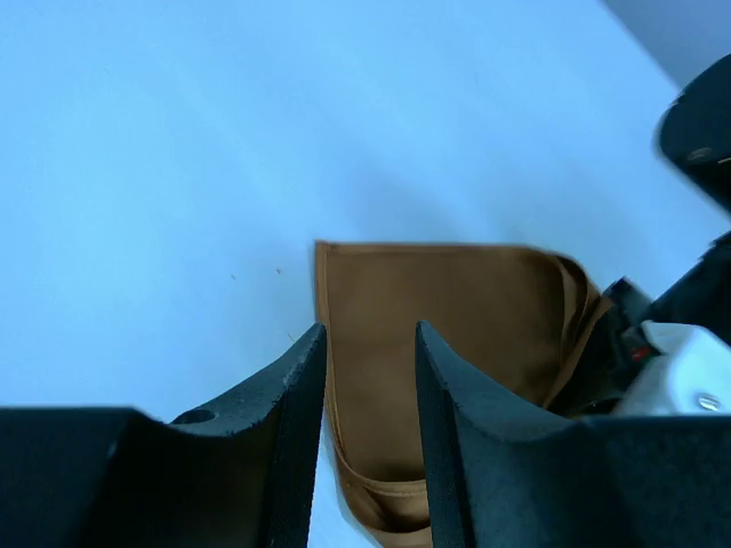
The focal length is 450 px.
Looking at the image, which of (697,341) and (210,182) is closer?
(697,341)

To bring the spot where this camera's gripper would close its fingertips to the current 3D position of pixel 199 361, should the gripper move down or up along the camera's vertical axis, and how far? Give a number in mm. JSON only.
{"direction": "down", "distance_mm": 31}

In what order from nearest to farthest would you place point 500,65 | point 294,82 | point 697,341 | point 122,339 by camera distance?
point 697,341 → point 122,339 → point 294,82 → point 500,65

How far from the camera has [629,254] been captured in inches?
16.37

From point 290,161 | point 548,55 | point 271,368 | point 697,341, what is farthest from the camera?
point 548,55

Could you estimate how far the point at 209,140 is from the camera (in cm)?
32.0

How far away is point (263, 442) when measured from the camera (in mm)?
71

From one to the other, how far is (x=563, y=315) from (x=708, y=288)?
0.153 m

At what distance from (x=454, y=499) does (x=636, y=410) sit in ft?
0.365

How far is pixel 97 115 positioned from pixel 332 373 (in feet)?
0.772

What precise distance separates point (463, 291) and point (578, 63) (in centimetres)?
35.8

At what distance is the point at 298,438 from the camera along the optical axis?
0.100 m

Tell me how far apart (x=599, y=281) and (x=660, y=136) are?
0.225m

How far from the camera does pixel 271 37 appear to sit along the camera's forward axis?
37.7 cm

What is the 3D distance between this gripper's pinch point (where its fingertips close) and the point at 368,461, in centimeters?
15.2

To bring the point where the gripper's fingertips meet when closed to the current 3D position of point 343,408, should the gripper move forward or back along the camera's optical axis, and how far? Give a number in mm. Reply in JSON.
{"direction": "forward", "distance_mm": 127}

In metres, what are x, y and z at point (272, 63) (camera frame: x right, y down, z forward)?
(-0.082, -0.175, 0.366)

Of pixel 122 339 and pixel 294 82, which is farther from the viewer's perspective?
pixel 294 82

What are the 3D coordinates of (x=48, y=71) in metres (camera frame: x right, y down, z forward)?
(-0.220, -0.140, 0.302)

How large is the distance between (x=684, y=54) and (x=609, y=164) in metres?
0.266

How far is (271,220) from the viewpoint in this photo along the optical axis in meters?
0.311

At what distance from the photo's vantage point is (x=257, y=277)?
0.956 feet

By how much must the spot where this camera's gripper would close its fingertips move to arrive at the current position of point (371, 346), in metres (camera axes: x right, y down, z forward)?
(0.002, 0.028, 0.149)

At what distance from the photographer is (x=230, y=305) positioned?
279 mm

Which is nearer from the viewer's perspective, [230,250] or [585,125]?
[230,250]

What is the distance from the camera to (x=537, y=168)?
16.50 inches

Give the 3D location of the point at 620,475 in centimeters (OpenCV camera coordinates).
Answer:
(1.8, 1.4, 3.2)
